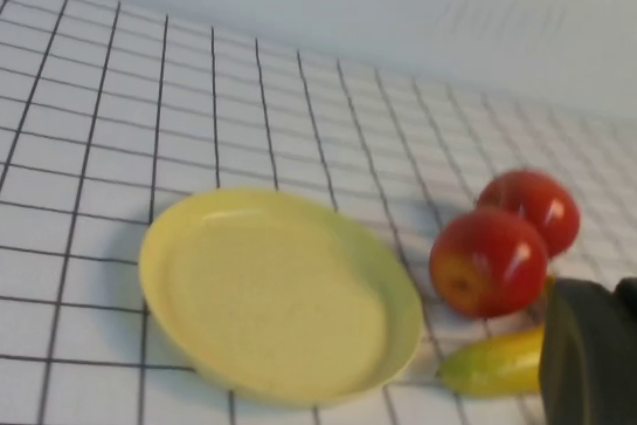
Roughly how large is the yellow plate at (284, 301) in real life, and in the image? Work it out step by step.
Actual size ≈ 17.4 cm
Edge pixels: (142, 247), (415, 349)
Apparent size = √((415 - 142)² + (349 - 247)²) = 291 px
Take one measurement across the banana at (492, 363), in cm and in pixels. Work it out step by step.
Actual size ≈ 3.1 cm
Edge pixels: (487, 340), (500, 393)
Apparent size = √((500 - 487)² + (393 - 340)²) = 55 px
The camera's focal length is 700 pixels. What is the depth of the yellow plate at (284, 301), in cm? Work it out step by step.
Distance = focal length × actual size / apparent size = 700 × 17.4 / 291 = 41.9 cm
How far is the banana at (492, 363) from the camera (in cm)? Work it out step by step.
Distance = focal length × actual size / apparent size = 700 × 3.1 / 55 = 39.5 cm
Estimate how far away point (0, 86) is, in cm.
52.0
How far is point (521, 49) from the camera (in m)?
0.771
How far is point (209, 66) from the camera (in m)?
0.637
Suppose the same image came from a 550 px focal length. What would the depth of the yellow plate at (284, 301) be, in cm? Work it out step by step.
Distance = focal length × actual size / apparent size = 550 × 17.4 / 291 = 32.9 cm
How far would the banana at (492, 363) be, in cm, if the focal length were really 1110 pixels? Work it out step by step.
Distance = focal length × actual size / apparent size = 1110 × 3.1 / 55 = 62.6 cm
